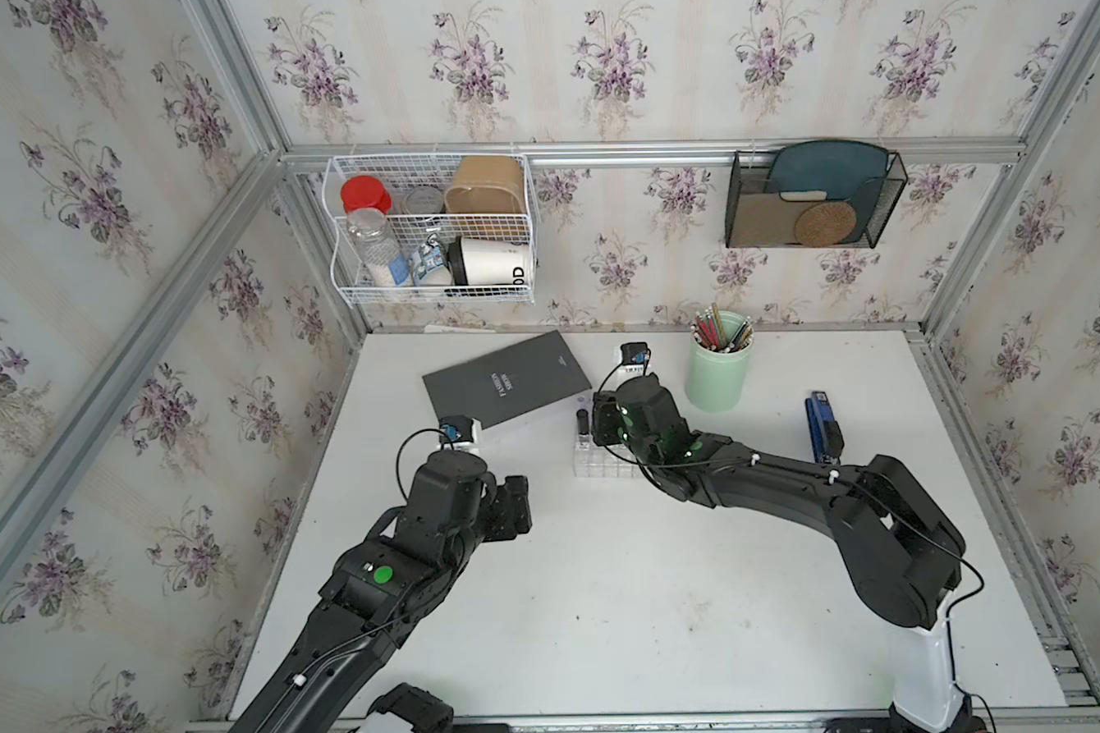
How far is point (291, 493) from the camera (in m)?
1.02
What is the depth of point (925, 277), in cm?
119.5
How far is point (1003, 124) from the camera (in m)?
0.96
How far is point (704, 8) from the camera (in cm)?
83.7
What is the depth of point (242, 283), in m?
0.91
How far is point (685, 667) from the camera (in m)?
0.82
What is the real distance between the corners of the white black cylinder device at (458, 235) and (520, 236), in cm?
9.7
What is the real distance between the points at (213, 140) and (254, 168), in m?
0.07
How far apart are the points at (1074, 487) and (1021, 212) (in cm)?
46.1
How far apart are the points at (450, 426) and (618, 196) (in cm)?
58.7
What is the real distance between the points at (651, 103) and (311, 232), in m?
0.62
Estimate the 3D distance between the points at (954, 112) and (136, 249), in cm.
115.0
